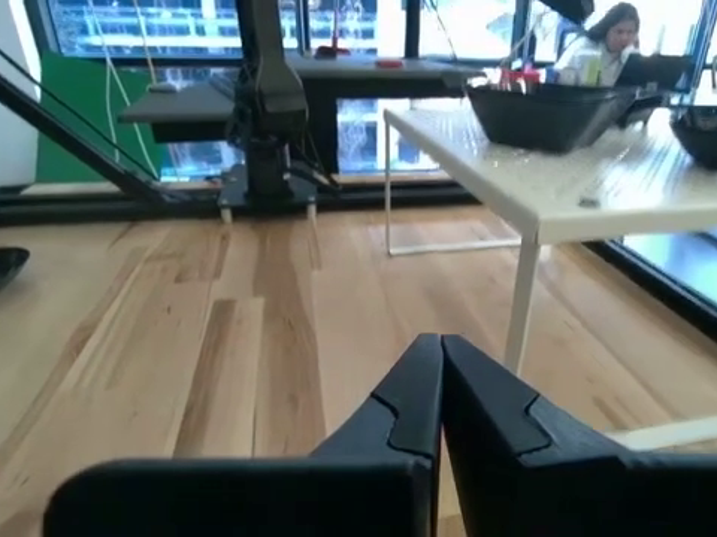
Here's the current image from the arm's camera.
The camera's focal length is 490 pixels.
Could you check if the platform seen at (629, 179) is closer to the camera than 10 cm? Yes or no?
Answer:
No.
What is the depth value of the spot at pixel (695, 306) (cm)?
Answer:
Around 39.7 cm.
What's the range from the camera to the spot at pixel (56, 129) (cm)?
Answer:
Around 59.0 cm.
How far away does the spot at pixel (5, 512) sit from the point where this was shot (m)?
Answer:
Around 0.261 m.
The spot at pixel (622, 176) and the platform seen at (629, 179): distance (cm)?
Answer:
Around 0.7 cm.
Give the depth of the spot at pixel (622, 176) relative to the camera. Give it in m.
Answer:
Around 0.248 m.
